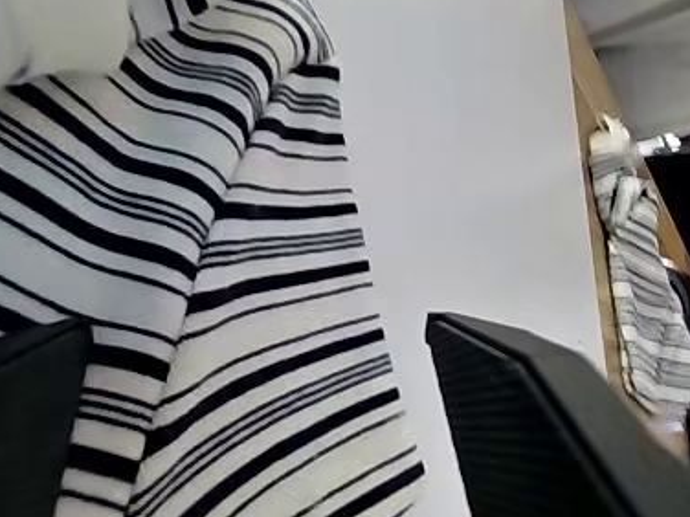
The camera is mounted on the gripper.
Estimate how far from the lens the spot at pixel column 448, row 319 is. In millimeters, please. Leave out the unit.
97
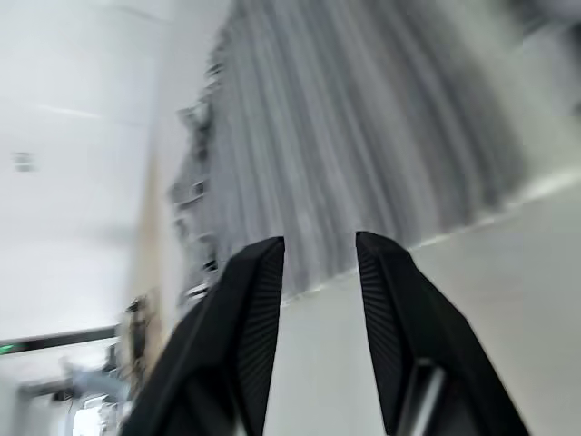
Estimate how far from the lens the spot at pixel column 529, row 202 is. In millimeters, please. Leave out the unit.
99
